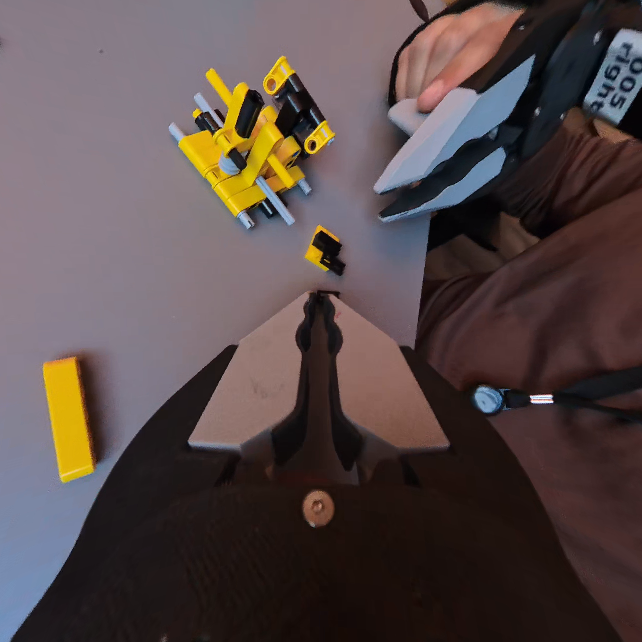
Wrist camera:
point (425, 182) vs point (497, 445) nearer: Point (497, 445)
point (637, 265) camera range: 8.8 in
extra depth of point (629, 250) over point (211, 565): 7.4 in
